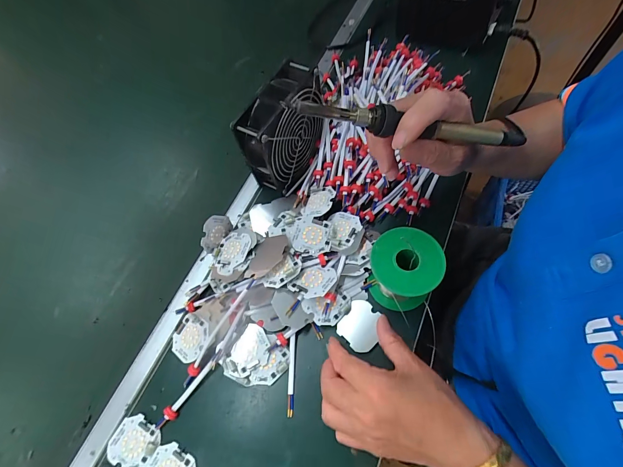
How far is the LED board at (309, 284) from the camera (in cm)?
33.1
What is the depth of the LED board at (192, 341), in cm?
34.5
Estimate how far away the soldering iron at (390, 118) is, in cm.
23.0
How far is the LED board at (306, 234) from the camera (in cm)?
35.9
